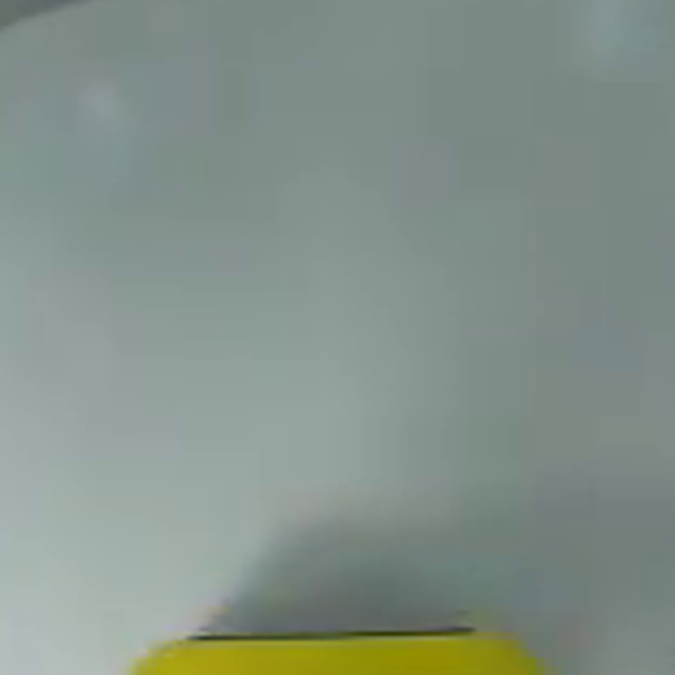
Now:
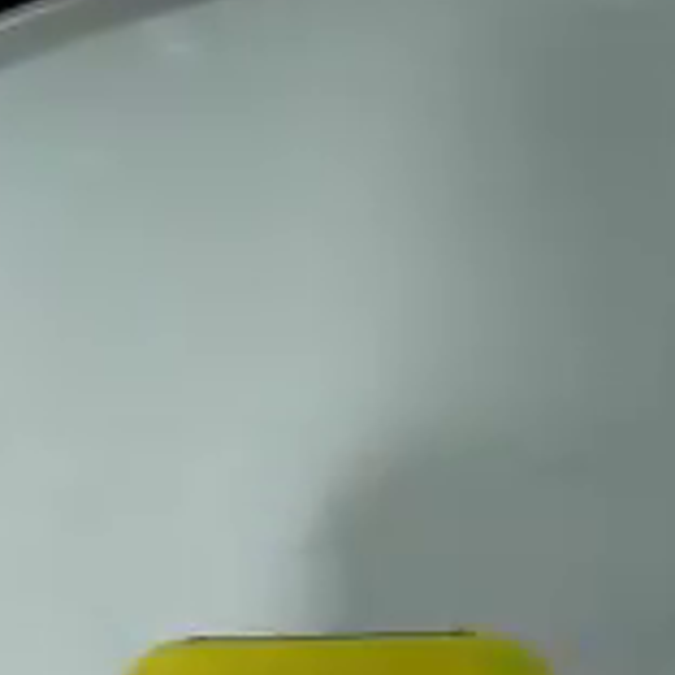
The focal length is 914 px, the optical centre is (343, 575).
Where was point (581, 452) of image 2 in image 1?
hidden
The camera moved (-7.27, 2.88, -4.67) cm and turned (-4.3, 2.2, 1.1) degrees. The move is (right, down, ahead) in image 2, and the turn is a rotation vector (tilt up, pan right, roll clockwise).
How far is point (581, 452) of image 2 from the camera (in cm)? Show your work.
Match in image 1: hidden, so can't triangulate
Depth ≈ 17.6 cm
